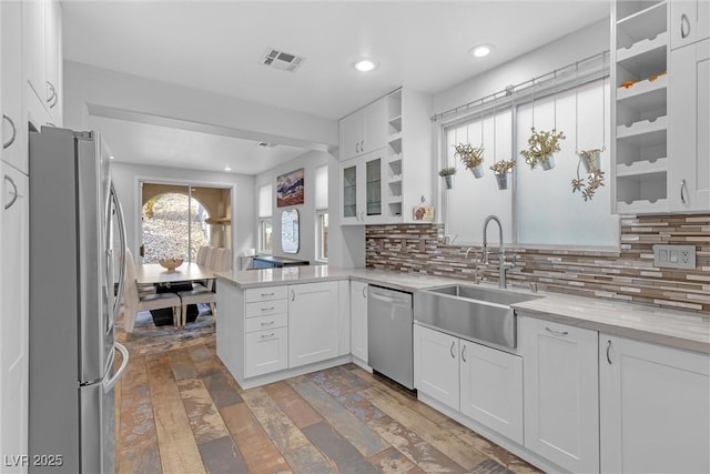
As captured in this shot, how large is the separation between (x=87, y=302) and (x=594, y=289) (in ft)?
8.35

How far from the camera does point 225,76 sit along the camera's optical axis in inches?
109

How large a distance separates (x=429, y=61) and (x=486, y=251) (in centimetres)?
145

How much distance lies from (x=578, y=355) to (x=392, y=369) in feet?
4.68

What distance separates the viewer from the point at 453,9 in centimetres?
198

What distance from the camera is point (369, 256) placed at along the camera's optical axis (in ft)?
13.2

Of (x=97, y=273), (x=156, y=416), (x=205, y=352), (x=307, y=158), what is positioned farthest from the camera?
(x=307, y=158)

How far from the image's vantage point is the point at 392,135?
318 centimetres

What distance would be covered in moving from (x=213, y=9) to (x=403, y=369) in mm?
2628

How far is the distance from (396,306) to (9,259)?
2.18 metres

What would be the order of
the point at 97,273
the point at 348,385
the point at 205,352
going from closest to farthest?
the point at 97,273
the point at 348,385
the point at 205,352

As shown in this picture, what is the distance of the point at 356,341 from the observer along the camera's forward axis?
3178mm

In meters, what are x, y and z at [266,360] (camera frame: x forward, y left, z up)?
(2.84, 0.71, -0.99)

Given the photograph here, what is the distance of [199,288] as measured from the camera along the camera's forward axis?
4.95m

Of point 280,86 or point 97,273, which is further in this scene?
point 280,86

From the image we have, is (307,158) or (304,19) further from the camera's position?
(307,158)

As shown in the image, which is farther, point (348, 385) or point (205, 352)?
point (205, 352)

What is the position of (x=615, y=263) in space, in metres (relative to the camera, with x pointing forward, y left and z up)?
(2.02, -1.49, -0.15)

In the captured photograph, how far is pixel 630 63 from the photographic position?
179cm

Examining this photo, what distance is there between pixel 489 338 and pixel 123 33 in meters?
2.86

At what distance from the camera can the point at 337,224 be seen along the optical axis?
392 centimetres

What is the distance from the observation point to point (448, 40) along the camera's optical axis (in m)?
2.29

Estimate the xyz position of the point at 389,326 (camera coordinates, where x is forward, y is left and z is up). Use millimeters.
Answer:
(2760, -274, -705)
